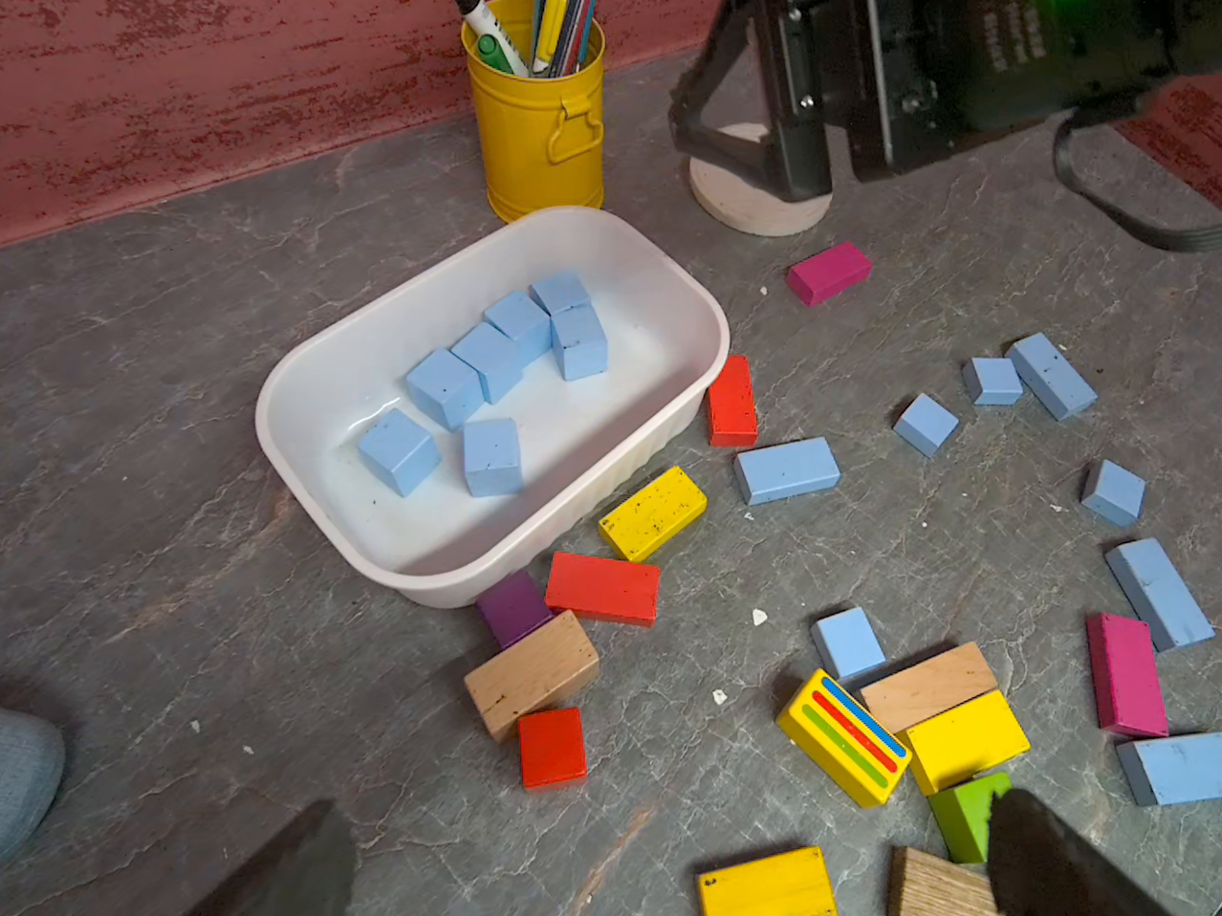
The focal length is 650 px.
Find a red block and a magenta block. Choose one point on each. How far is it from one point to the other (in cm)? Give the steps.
Red block: at (598, 587), depth ≈ 35.2 cm
Magenta block: at (1127, 687), depth ≈ 35.4 cm
Difference across the image ≈ 29.5 cm
Depth difference = 35.4 - 35.2 = 0.2 cm
Distance = √(difference across the image² + depth difference²) = √(29.5² + 0.2²) = 29.5 cm
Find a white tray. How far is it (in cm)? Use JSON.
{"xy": [439, 543], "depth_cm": 36.8}
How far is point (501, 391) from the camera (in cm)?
41.2
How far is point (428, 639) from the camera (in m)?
0.345
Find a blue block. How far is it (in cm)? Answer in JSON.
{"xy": [1146, 575], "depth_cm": 38.9}
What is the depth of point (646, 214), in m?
0.519
